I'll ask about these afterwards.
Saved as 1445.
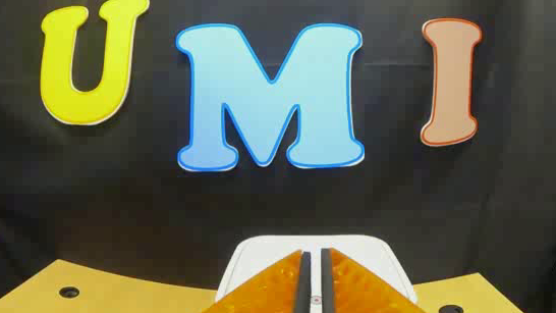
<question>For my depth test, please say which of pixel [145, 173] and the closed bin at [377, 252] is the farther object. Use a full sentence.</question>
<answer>Of pixel [145, 173] and the closed bin at [377, 252], the camera is farther from pixel [145, 173].</answer>
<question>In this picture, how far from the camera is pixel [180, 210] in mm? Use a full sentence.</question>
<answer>From where the picture was taken, pixel [180, 210] is about 631 millimeters away.</answer>
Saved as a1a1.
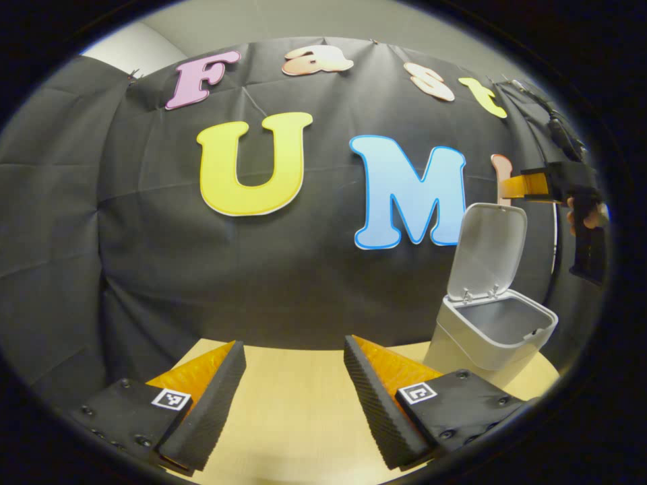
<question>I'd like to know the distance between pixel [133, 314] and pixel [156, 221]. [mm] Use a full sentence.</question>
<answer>The 3D distance between pixel [133, 314] and pixel [156, 221] comes to 444 millimeters.</answer>
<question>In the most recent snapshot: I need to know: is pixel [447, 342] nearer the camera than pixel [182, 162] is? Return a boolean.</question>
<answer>true</answer>
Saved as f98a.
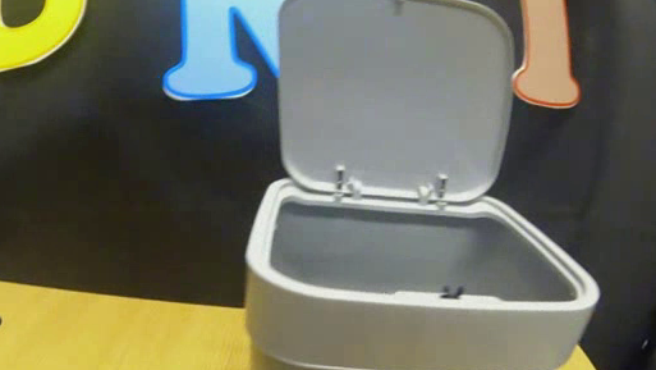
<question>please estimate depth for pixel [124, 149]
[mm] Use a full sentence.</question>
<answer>Pixel [124, 149] sits 501 millimeters from the camera.</answer>
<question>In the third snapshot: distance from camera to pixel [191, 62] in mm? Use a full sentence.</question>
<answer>Looking through the camera, pixel [191, 62] is about 476 millimeters away.</answer>
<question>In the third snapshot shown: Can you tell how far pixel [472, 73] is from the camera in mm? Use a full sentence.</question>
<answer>The distance between the camera and pixel [472, 73] comes out to 313 millimeters.</answer>
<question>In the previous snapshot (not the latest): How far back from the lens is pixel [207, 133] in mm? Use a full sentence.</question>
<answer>From the lens, pixel [207, 133] is about 519 millimeters away.</answer>
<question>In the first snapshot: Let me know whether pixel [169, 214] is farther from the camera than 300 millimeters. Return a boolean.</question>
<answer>true</answer>
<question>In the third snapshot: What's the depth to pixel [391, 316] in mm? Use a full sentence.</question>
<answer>Looking through the camera, pixel [391, 316] is about 183 millimeters away.</answer>
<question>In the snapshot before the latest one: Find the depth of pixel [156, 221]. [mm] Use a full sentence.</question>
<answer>In camera coordinates, pixel [156, 221] has a depth of 525 millimeters.</answer>
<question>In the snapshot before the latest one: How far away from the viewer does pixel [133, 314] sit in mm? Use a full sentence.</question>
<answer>Measured from the camera, pixel [133, 314] is 542 millimeters away.</answer>
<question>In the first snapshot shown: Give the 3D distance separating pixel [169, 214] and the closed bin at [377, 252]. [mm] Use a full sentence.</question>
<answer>Going straight from pixel [169, 214] to the closed bin at [377, 252] covers 433 millimeters.</answer>
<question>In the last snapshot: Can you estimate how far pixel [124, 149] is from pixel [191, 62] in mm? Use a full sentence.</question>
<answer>A string stretched from pixel [191, 62] to pixel [124, 149] would measure 163 millimeters.</answer>
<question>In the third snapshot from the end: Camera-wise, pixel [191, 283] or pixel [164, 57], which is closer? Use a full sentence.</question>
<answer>Of pixel [191, 283] and pixel [164, 57], the shallower in depth is pixel [164, 57].</answer>
